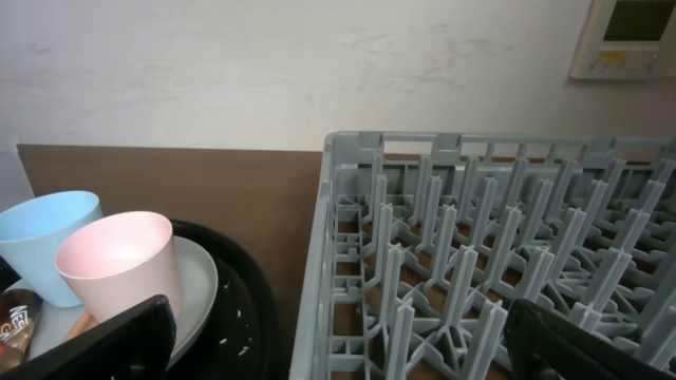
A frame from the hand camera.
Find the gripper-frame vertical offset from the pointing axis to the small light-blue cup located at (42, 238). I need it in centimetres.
6.8 cm down.
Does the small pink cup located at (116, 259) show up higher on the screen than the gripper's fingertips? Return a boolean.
True.
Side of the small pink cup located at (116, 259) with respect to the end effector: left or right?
Left.
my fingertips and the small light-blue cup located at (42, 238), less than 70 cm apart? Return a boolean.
True
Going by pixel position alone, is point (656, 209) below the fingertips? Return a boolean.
False.
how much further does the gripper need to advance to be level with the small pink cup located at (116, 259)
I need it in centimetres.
16.0 cm.
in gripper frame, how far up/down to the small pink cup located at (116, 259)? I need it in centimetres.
9.9 cm down.
